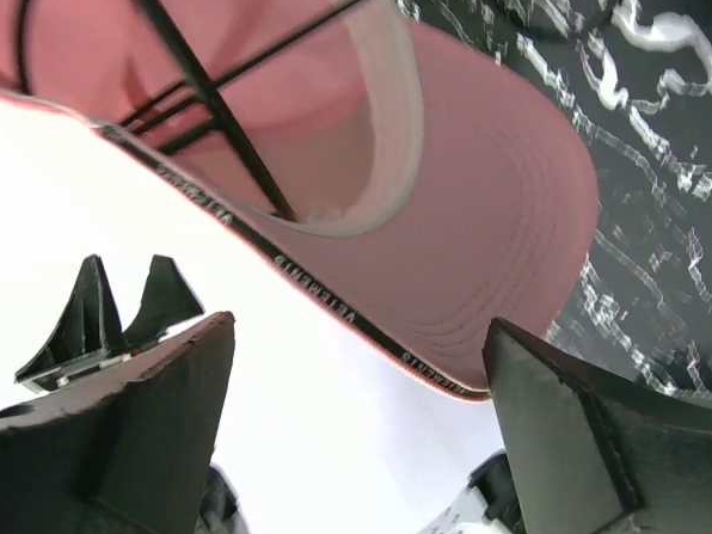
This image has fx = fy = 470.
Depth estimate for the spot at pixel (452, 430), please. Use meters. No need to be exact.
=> ~0.85 m.
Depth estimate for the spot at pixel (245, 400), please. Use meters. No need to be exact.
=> ~0.89 m.
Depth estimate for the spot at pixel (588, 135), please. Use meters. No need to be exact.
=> ~0.26 m.
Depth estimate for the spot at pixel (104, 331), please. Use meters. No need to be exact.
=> ~0.37 m.
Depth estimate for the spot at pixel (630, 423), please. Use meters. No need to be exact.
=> ~0.07 m.
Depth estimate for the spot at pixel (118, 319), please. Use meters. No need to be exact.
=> ~0.38 m.
